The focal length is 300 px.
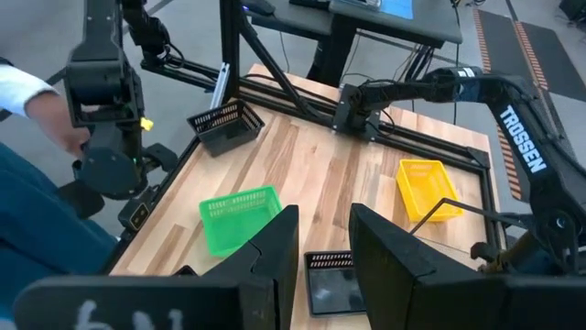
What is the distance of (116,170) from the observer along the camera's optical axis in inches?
14.36

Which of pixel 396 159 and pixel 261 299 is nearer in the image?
pixel 261 299

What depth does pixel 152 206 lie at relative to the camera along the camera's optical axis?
61.0 centimetres

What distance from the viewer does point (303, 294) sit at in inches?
21.91

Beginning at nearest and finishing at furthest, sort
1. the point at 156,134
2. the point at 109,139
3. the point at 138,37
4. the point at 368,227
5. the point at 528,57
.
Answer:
the point at 368,227, the point at 109,139, the point at 138,37, the point at 156,134, the point at 528,57

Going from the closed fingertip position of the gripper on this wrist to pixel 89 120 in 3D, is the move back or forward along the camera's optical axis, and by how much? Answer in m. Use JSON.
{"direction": "forward", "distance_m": 0.256}

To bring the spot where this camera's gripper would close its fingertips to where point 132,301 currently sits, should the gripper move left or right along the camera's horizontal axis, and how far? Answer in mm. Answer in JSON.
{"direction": "left", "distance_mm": 30}

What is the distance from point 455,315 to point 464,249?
727mm

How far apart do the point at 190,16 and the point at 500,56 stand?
3092mm

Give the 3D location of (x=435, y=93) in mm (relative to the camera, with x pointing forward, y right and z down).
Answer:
(491, 230, -122)

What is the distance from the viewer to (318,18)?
107.3cm

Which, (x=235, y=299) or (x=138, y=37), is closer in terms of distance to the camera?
(x=235, y=299)

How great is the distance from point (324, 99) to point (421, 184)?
1.205ft

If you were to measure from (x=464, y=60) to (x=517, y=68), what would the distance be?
0.587 metres

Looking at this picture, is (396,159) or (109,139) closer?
(109,139)

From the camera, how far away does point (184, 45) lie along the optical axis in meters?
2.403

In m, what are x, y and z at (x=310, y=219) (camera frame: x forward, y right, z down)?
(0.654, 0.030, 0.117)

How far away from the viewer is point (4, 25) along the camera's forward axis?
2.281 metres

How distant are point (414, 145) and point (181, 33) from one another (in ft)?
7.784

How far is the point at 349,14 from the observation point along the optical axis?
982mm

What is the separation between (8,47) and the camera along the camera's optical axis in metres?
2.143

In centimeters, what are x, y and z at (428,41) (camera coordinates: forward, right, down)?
(100.4, 44.9, -42.5)

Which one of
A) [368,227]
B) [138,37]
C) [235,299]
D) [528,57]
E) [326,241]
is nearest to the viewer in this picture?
[235,299]

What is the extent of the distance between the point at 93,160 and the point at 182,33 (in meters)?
2.525

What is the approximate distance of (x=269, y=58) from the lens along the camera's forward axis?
2.445ft

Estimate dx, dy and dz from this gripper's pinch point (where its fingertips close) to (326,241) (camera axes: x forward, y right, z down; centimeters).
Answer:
(51.8, 5.1, 14.0)

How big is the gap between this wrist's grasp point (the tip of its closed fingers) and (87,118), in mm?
382
